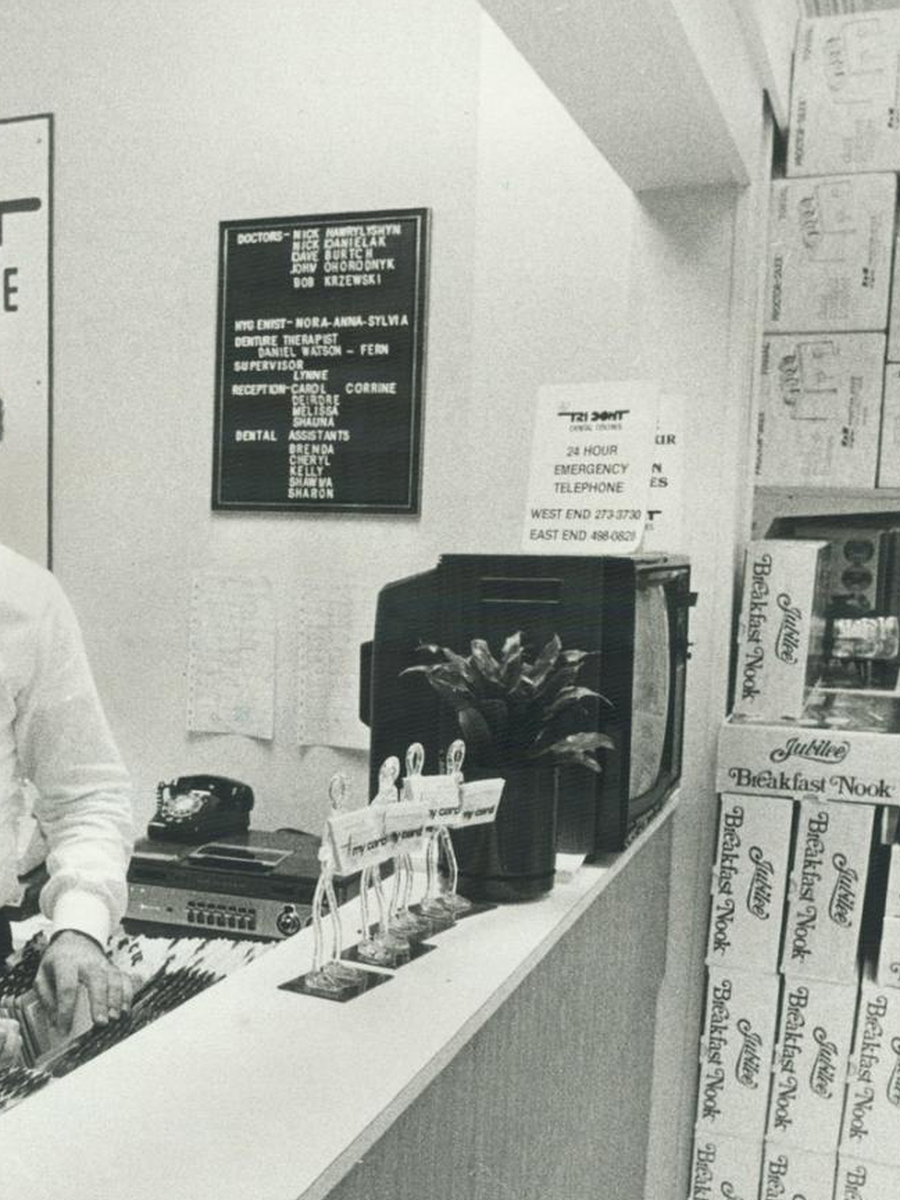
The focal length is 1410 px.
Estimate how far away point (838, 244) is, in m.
2.793
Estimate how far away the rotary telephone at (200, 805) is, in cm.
322.5
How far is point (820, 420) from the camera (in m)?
2.840
